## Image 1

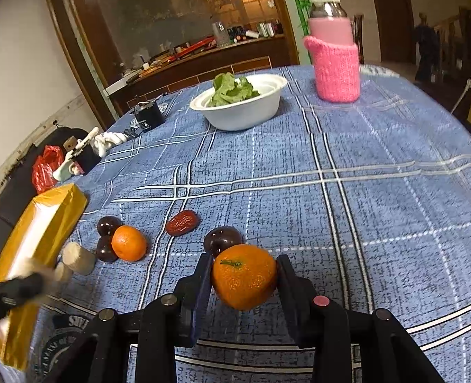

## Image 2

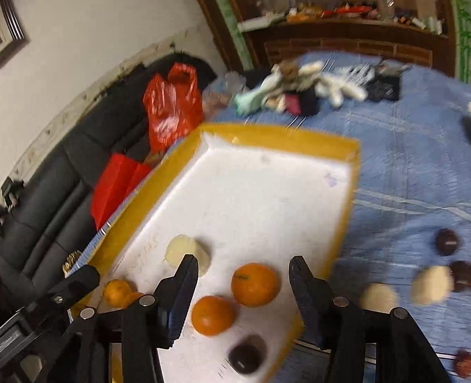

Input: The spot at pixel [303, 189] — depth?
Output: 0.219 metres
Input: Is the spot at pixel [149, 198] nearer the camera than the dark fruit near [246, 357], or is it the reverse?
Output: the dark fruit near [246, 357]
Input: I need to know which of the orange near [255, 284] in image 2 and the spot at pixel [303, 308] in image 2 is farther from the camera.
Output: the orange near [255, 284] in image 2
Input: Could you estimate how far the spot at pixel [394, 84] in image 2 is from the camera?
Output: 0.253 metres
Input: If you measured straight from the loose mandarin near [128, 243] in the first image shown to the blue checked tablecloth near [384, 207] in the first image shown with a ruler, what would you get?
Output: 0.219 metres
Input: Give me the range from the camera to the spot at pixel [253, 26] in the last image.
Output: 0.963 metres
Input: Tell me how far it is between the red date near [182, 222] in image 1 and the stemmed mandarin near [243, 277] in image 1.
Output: 0.100 metres
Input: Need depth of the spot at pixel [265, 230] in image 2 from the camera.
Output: 0.203 metres
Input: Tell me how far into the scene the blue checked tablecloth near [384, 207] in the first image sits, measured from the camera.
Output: 0.144 metres
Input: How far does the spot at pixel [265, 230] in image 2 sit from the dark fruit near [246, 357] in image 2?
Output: 0.119 metres
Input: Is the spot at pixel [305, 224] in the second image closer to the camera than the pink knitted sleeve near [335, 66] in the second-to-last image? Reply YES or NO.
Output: YES
